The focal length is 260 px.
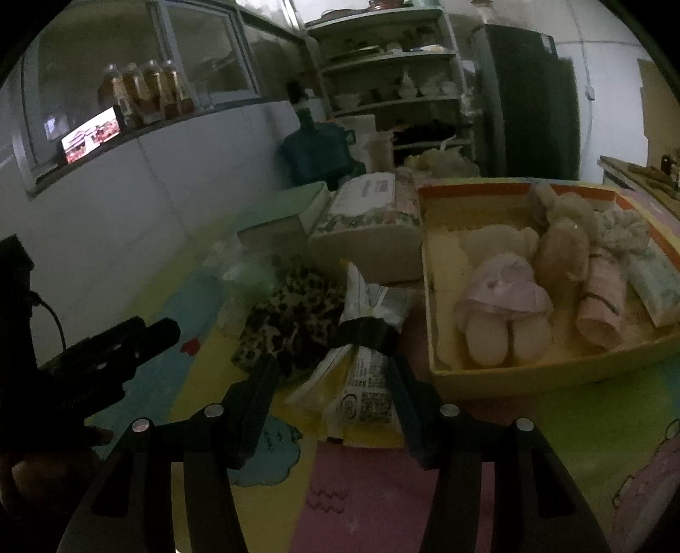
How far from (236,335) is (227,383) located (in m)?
0.048

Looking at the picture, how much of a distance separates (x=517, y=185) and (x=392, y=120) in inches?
73.52

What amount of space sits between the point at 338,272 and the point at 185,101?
62.3cm

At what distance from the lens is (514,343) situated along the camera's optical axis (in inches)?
4.34

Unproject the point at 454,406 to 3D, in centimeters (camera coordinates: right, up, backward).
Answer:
(4.0, -3.9, -7.5)

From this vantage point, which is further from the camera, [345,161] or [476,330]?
[345,161]

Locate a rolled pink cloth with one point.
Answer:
(603,298)

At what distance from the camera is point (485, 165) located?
1.632m

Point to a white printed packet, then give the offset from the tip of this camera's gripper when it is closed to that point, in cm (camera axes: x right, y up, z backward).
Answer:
(368, 374), offset (1.5, -0.3, 0.9)

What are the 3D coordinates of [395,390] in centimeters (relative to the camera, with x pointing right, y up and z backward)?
(2.5, -4.0, -9.9)

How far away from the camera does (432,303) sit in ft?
0.555

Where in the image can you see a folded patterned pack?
[657,280]

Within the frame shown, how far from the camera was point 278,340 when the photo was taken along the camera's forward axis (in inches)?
6.35

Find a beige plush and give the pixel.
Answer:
(560,237)

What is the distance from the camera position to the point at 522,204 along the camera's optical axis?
0.233 metres

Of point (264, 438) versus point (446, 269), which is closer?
point (264, 438)

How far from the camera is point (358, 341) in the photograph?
13.2 centimetres

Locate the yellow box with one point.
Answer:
(429, 306)

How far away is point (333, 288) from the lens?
0.198m

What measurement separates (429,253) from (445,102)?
1.978m

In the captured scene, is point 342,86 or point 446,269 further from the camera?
point 342,86

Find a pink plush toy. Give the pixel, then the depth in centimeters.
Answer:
(503, 298), 11.7 centimeters

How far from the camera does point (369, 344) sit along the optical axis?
0.130 metres
